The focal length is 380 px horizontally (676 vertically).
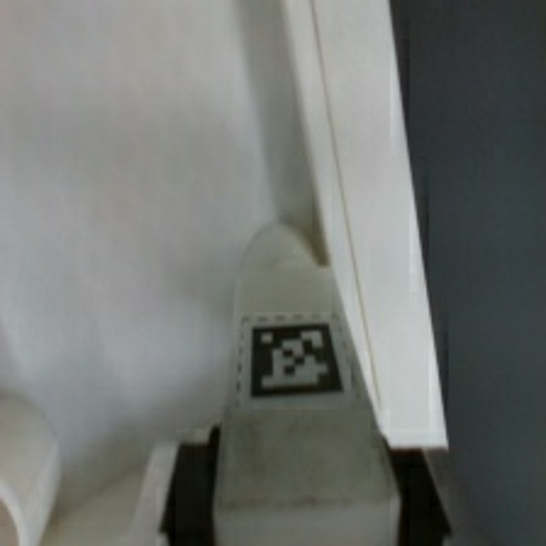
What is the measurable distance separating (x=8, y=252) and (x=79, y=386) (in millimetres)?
39

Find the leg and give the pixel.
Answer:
(298, 366)

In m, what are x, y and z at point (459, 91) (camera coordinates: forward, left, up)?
(0.146, -0.069, 0.038)

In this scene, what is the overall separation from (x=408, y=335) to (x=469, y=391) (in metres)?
0.06

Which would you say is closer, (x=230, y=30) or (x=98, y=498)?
(x=230, y=30)

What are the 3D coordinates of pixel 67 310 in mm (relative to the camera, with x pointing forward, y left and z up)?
(152, 82, -9)

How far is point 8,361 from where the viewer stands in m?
0.15

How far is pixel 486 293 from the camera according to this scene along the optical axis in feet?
0.53

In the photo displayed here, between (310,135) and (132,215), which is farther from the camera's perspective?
(132,215)

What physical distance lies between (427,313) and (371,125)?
42 millimetres

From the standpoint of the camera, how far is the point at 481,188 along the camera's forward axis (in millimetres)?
154

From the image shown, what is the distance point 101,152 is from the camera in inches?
5.57

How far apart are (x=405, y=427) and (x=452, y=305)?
0.04 metres

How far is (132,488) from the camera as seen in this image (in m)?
0.15

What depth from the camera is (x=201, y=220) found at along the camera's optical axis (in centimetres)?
14.7

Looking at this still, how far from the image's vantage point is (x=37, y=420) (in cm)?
15.7

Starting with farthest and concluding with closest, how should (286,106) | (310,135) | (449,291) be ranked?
1. (449,291)
2. (286,106)
3. (310,135)

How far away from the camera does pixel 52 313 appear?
152mm
